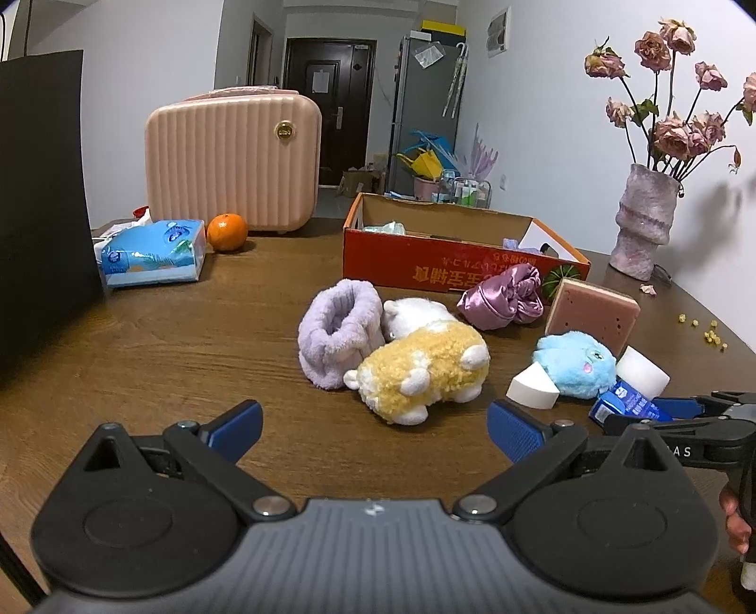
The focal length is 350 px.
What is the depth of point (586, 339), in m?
0.306
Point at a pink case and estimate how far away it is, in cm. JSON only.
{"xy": [233, 162], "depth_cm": 49.3}
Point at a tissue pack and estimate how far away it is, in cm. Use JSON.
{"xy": [154, 257], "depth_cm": 37.0}
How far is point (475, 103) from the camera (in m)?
2.255
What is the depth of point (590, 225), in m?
1.084
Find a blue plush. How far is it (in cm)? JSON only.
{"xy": [573, 362], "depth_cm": 27.9}
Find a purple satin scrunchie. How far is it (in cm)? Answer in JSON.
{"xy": [501, 303], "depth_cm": 34.1}
